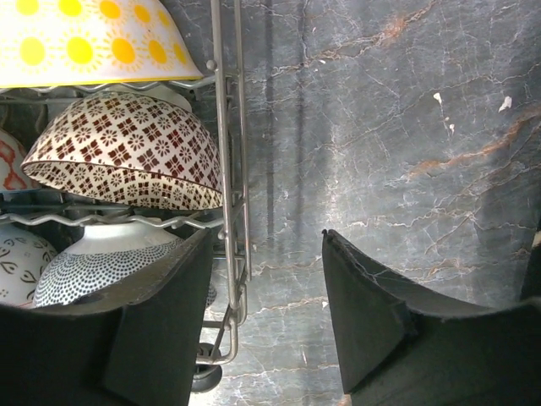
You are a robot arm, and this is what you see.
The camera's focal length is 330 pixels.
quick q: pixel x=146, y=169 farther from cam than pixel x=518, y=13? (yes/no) No.
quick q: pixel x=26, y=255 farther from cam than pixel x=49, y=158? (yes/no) Yes.
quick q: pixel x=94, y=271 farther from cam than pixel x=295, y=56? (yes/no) No.
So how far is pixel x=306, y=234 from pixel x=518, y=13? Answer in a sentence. They're about 8.2 in apart.
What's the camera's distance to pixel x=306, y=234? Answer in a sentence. The camera is 10.6 in from pixel x=306, y=234.
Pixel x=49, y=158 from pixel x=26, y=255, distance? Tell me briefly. ~4.5 in
